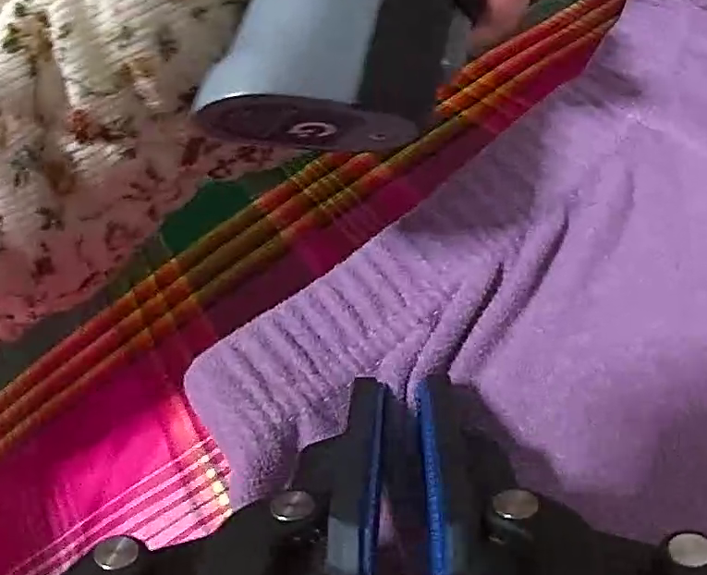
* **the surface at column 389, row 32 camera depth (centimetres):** 9.7
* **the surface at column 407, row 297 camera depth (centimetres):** 13.9
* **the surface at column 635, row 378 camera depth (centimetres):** 11.4
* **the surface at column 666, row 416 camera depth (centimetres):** 10.7
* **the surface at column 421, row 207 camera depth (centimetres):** 15.5
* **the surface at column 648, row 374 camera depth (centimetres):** 11.3
